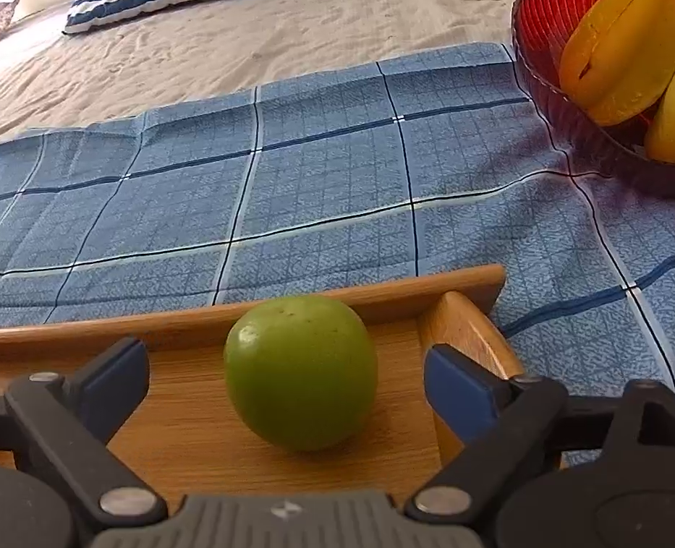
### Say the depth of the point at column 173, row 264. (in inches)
12in

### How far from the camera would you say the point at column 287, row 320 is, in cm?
19cm

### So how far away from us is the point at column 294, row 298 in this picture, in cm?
20cm

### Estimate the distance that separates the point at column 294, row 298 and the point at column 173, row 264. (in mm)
144mm

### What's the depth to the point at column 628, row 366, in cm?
21cm

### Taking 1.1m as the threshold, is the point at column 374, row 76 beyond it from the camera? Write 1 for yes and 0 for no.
0

